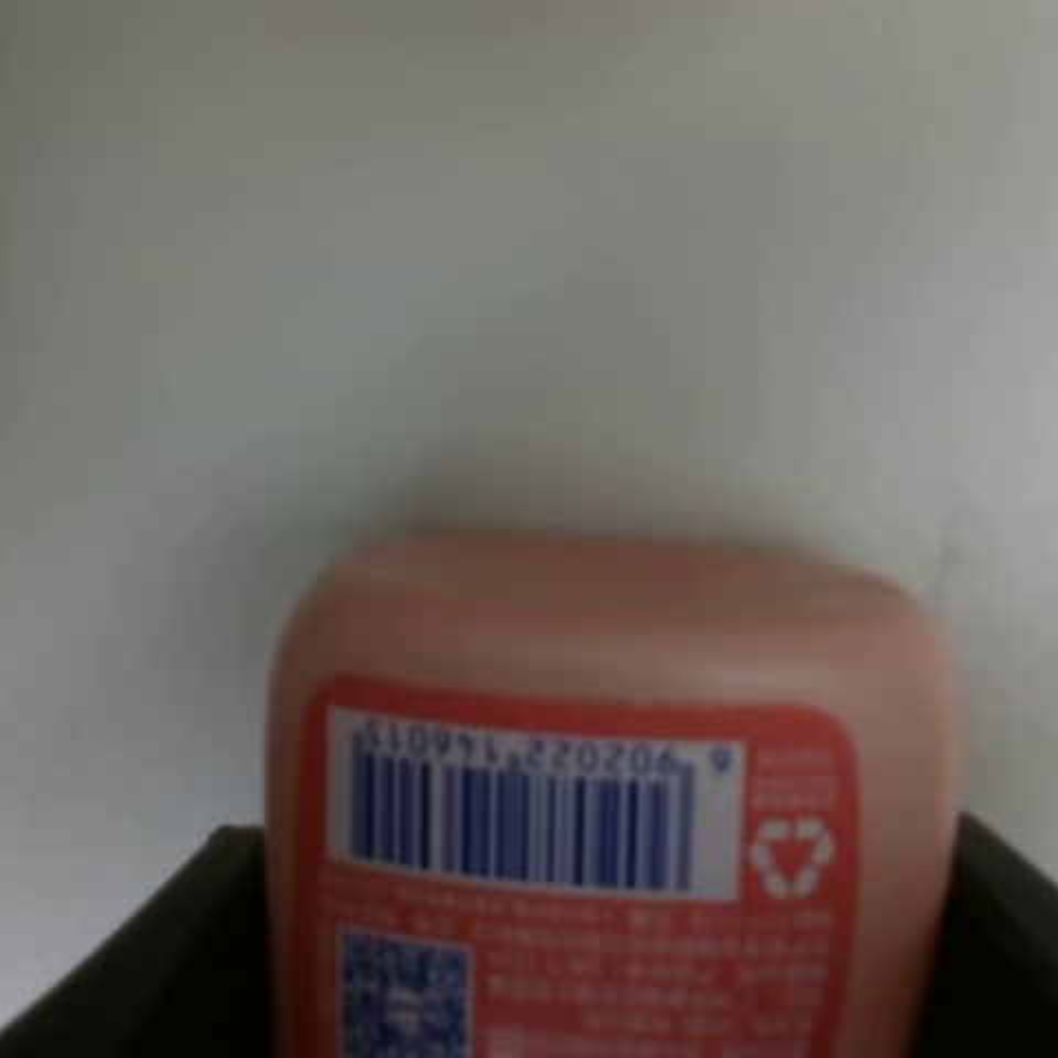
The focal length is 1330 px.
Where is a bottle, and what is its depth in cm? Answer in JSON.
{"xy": [613, 794], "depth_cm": 9.2}
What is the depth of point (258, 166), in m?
0.118
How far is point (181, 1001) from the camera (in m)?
0.090
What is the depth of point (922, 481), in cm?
11.8
